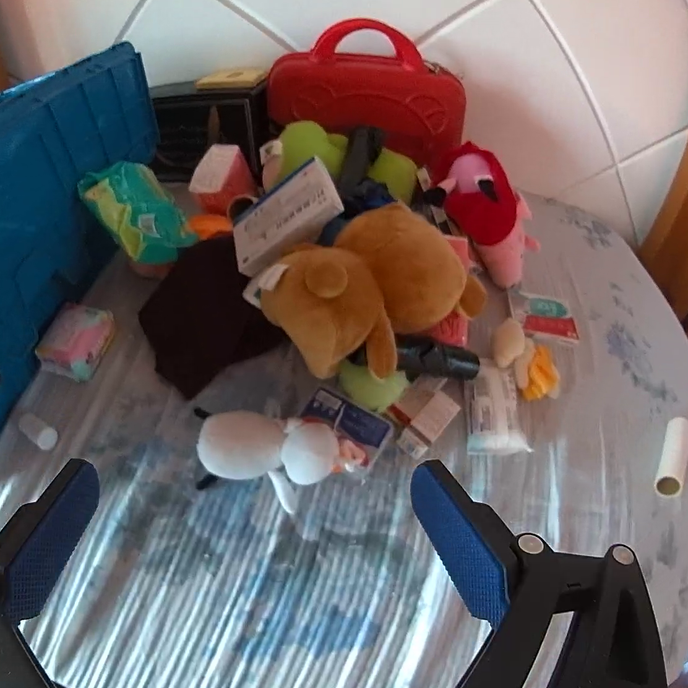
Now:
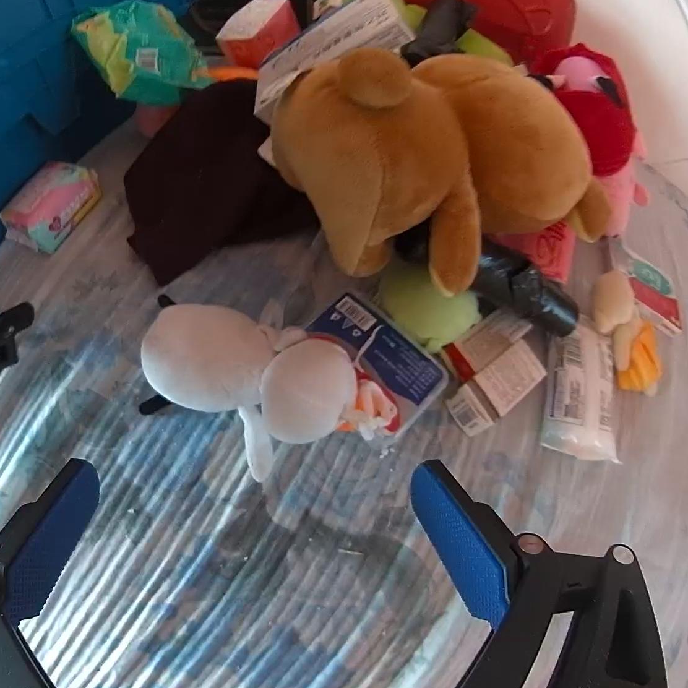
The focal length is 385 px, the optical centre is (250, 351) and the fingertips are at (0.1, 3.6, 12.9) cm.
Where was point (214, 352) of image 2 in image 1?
[247, 441]
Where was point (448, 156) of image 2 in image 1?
[371, 308]
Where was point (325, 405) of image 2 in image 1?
[324, 458]
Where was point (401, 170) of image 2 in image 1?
[346, 327]
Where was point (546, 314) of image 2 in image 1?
[453, 370]
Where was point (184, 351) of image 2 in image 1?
[227, 444]
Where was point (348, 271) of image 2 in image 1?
[320, 378]
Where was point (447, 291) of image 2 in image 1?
[381, 379]
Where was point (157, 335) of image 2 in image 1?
[207, 438]
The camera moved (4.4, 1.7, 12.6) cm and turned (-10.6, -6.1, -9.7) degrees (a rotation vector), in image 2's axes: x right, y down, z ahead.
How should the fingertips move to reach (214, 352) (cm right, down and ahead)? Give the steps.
In image 1: (247, 441)
Lens distortion: small
Corrected for the turn = (247, 441) rotated by (10.6, 6.1, 9.7) degrees = (279, 370)
Shift in x = 279 - 214 = 65 px
Pixels from centre = 279 - 250 = 29 px
Depth = (focal length * move right - pixels from centre * move ahead) / shift = (385 * 4.4 - 29 * 12.6) / 65 = (1694 - 365.4) / 65 = 1328.6 / 65 = 20.4 cm
Right of the camera = (x - centre x) * depth / focal length = (214 - 250) * 20.4 / 385 = -1.9 cm
Down from the camera = (y - centre y) * depth / focal length = (352 - 351) * 20.4 / 385 = 0.1 cm
Offset = (right, down, depth) - fingertips = (-1.9, 0.1, 20.4) - (0.1, 3.6, 12.9) = (-2.0, -3.5, 7.5) cm
Between the fingers? no
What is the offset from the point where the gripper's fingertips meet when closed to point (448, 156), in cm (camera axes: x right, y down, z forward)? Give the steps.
In image 1: (371, 308)
Lens distortion: too large to triangulate
Estimated depth ≈ 12.9 cm
Right of the camera ≈ 8.2 cm
Down from the camera ≈ -8.1 cm
Offset = (right, down, depth) - fingertips = (8.2, -8.1, 12.9) - (0.1, 3.6, 12.9) = (8.1, -11.7, 0.0) cm
Between the fingers? no
